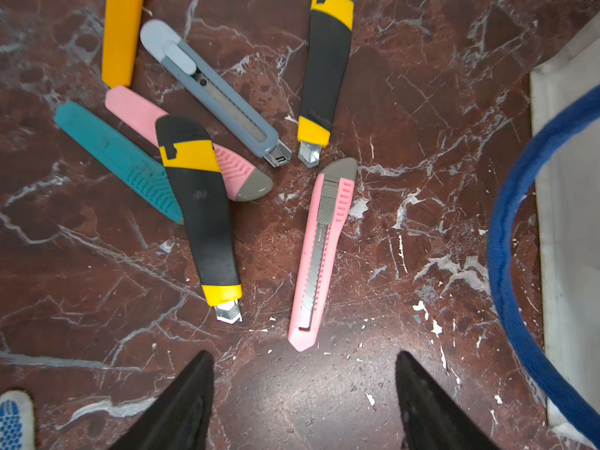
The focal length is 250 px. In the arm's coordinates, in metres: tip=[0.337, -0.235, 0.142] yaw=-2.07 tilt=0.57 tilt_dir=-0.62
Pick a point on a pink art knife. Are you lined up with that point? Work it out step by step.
Pink art knife: at (332, 194)
Going straight down, the gripper lands at: (296, 300)
Offset right in the picture ~ 0.031 m
Offset up in the picture ~ 0.084 m
Picture right, in the arm's axes = (cos(yaw), sin(yaw)) = (cos(-2.07), sin(-2.07)) = (-0.479, -0.878)
Picture up, in the arm's axes = (-sin(yaw), cos(yaw)) = (0.878, -0.479)
Move = offset right * picture right + offset up * picture up = 0.031 * (-0.479, -0.878) + 0.084 * (0.878, -0.479) = (0.059, -0.067) m
Target = tip + move = (0.337, -0.235) + (0.059, -0.067) = (0.396, -0.302) m
Length of the move = sqrt(0.059**2 + (-0.067)**2) = 0.089 m
Lined up (within 0.02 m)? 0.089 >= 0.02, so no
